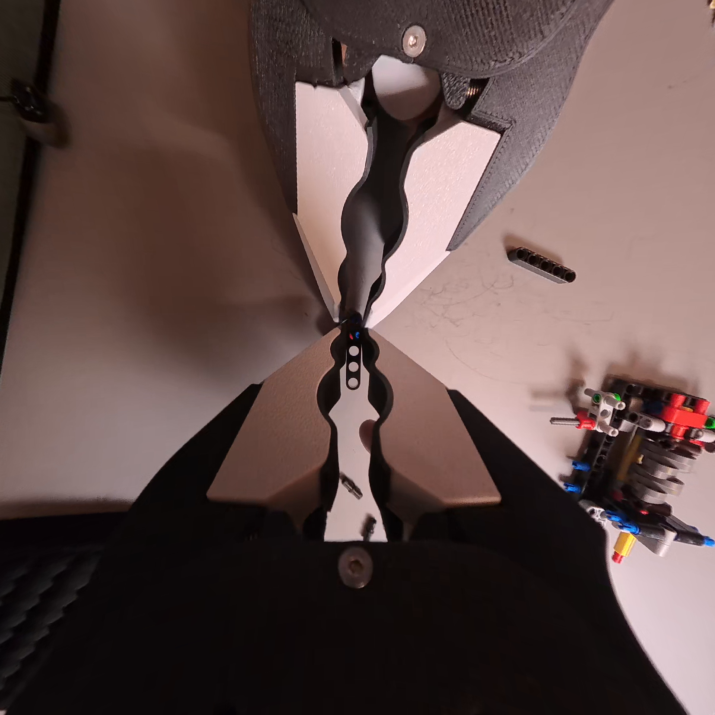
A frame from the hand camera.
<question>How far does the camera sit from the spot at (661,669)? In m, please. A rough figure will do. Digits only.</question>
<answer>0.23</answer>
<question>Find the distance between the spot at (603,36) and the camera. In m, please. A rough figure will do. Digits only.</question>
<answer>0.16</answer>
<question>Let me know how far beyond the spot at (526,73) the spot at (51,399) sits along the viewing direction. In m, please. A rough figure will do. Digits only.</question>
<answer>0.10</answer>
